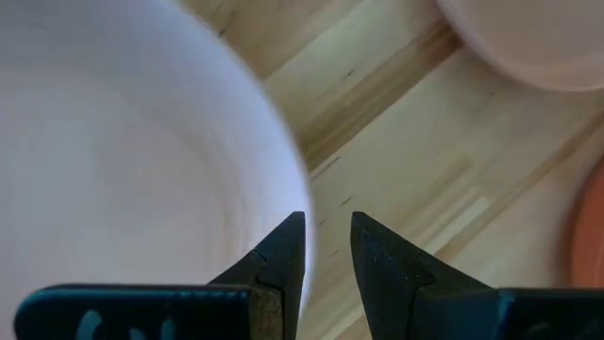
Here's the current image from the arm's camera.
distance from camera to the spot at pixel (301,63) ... 12.6 cm
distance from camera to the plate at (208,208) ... 13.3 cm
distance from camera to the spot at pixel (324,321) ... 16.8 cm
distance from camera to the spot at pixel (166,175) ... 12.4 cm
